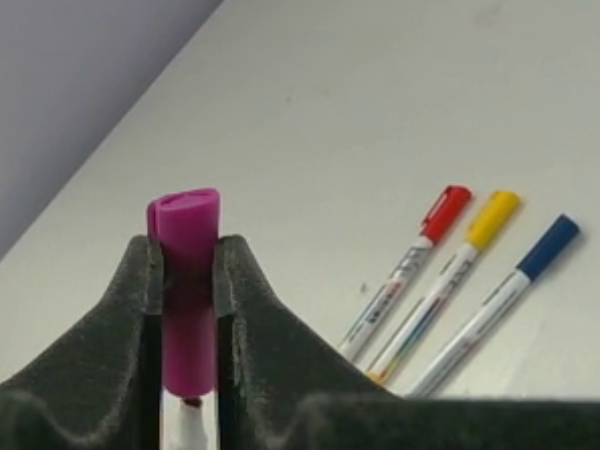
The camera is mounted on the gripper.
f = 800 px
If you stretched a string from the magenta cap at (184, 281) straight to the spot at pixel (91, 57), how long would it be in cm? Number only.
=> 77.1
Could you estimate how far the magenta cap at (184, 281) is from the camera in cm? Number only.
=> 12.0
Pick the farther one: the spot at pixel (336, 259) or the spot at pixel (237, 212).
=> spot at pixel (237, 212)
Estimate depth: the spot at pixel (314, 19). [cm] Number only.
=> 76.0
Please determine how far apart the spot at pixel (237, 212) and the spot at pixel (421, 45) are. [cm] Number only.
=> 19.7
